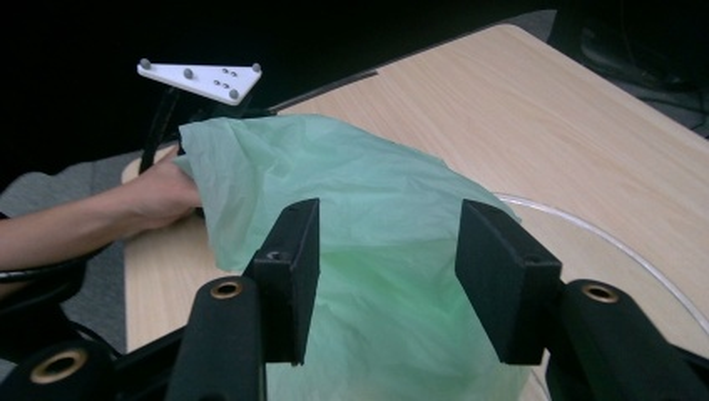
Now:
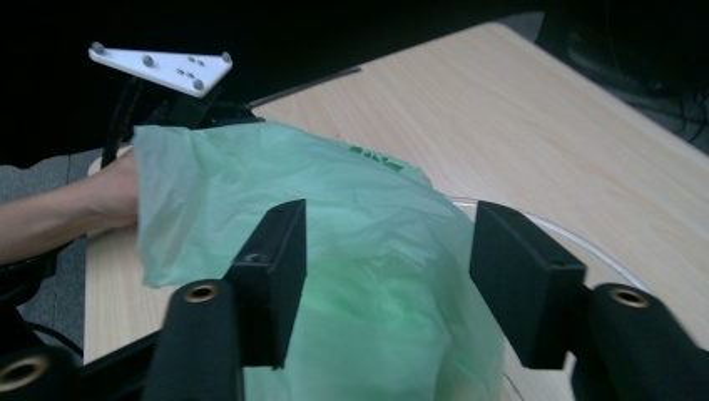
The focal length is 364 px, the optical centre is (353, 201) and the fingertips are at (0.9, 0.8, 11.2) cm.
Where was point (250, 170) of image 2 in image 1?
[297, 161]
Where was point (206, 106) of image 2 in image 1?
[240, 113]
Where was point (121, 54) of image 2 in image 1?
[164, 68]
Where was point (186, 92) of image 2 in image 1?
[222, 101]
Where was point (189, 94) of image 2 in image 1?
[225, 103]
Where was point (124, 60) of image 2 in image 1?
[167, 74]
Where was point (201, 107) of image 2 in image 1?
[236, 114]
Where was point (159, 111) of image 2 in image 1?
[195, 118]
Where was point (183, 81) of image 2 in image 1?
[219, 91]
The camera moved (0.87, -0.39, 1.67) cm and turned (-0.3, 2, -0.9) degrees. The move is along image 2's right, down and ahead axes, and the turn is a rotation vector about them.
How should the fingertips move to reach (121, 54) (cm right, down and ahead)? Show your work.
Same point in image 1: (164, 68)
Lens distortion: small
Without the rotation = (164, 68) rotated by (0.3, -2, 0.9) degrees = (149, 60)
Disparity in x = 149 − 121 = 28 px
Pixels from centre = 149 − 353 = -204 px
Depth = (focal length × move right − pixels from centre × move ahead) ÷ disparity = (364 × 0.87 − (-204) × 1.67) ÷ 28 = (316.68 − (-340.68)) ÷ 28 = 657.36 ÷ 28 = 23.5 cm
Right of the camera ≈ -15.1 cm
Down from the camera ≈ -9.6 cm
Offset = (right, down, depth) − fingertips = (-15.1, -9.6, 23.5) − (0.9, 0.8, 11.2) = (-16.0, -10.4, 12.3) cm
Would closing now pinch that exact spot? no
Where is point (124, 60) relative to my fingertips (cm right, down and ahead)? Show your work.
Same point in image 1: (167, 74)
Lens distortion: small
Without the rotation = (167, 74) rotated by (0.3, -2, 0.9) degrees = (152, 66)
Disparity in x = 152 − 124 = 28 px
Pixels from centre = 152 − 353 = -201 px
Depth = (focal length × move right − pixels from centre × move ahead) ÷ disparity = (364 × 0.87 − (-201) × 1.67) ÷ 28 = (316.68 − (-335.67)) ÷ 28 = 652.35 ÷ 28 = 23.3 cm
Right of the camera ≈ -14.8 cm
Down from the camera ≈ -9.1 cm
Offset = (right, down, depth) − fingertips = (-14.8, -9.1, 23.3) − (0.9, 0.8, 11.2) = (-15.7, -9.9, 12.1) cm
Would closing now pinch that exact spot? no
